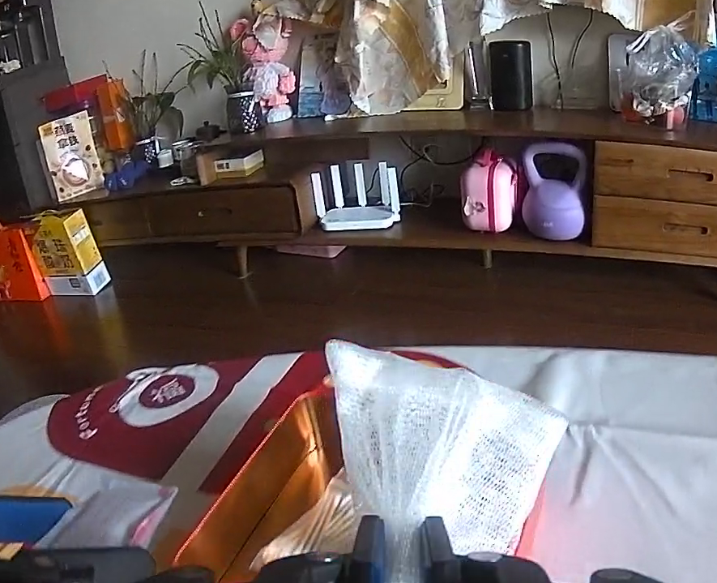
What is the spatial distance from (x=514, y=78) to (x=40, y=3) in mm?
1918

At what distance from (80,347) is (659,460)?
5.831 ft

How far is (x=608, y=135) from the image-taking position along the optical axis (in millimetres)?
1395

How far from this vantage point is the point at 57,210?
6.790 ft

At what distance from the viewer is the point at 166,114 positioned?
7.183 ft

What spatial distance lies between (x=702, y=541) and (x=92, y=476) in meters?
0.487

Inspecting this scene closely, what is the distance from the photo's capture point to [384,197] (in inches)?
73.23

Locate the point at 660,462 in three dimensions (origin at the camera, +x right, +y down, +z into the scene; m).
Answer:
(0.226, 0.122, 0.398)

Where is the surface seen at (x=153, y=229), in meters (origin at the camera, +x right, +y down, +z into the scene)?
(-0.712, -0.233, 2.023)

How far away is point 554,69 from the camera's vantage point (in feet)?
5.529

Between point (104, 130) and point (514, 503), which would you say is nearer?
point (514, 503)

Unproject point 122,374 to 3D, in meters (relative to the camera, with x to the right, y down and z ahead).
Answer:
(-0.670, 0.214, 1.610)

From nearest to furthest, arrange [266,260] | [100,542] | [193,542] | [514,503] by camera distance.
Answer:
[514,503] < [100,542] < [193,542] < [266,260]

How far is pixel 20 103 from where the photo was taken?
204.3cm

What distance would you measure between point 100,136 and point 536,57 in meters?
1.627

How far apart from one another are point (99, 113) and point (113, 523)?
2340 mm

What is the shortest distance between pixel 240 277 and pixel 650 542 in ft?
5.858

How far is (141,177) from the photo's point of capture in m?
2.107

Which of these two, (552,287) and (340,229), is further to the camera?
(340,229)

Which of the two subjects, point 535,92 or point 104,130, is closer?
point 535,92

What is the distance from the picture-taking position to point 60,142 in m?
2.043

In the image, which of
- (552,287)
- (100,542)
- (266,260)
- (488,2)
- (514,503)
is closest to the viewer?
(514,503)

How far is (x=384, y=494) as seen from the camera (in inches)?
5.19
